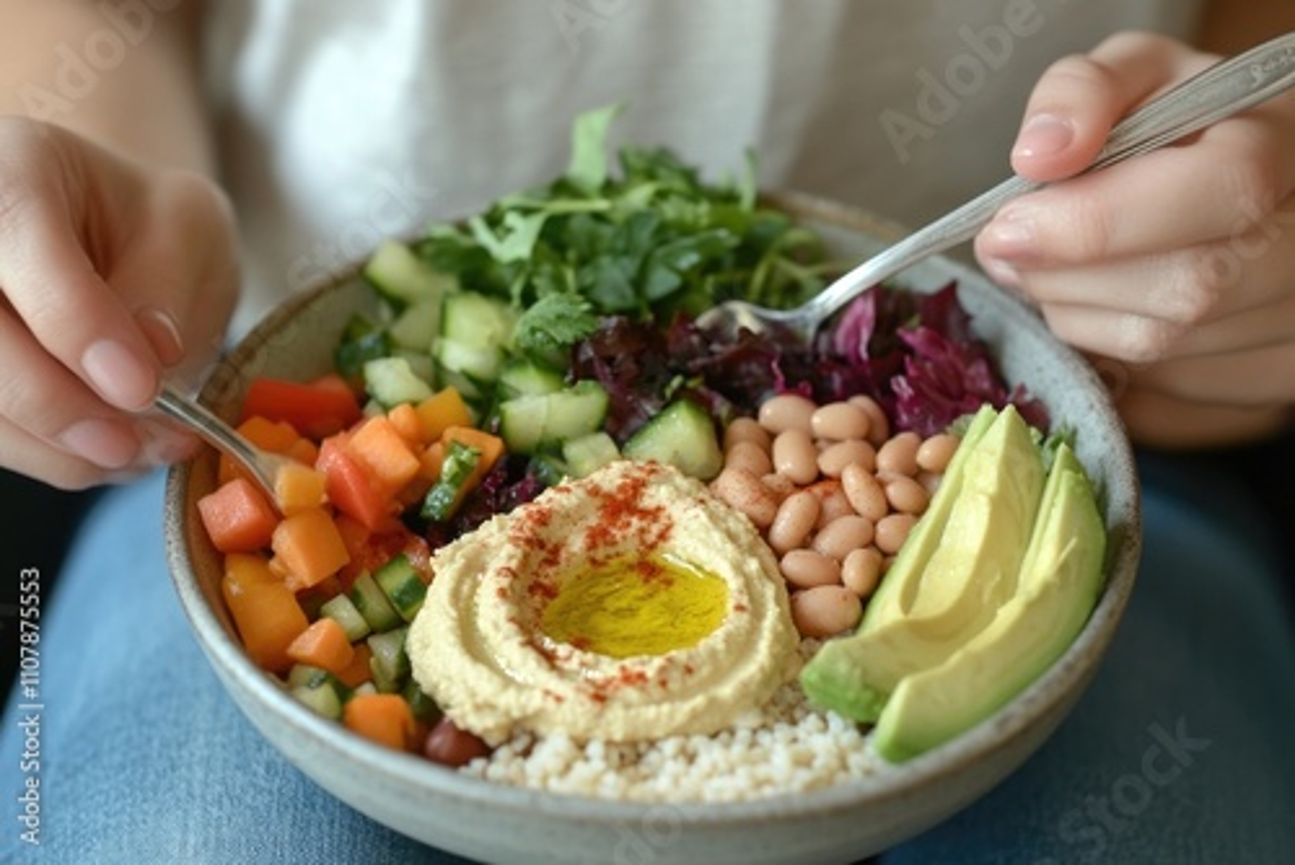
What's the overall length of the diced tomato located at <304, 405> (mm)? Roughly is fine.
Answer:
28
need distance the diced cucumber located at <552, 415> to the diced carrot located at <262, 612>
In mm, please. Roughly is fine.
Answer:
88
